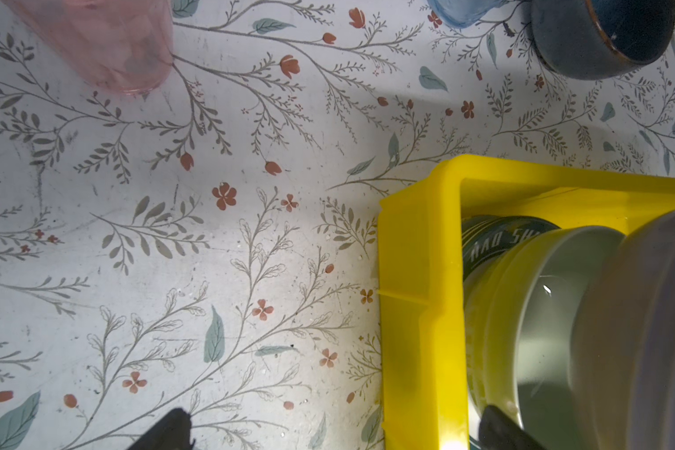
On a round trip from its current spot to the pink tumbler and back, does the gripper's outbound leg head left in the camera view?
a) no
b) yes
b
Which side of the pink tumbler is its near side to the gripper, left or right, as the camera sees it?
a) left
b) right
b
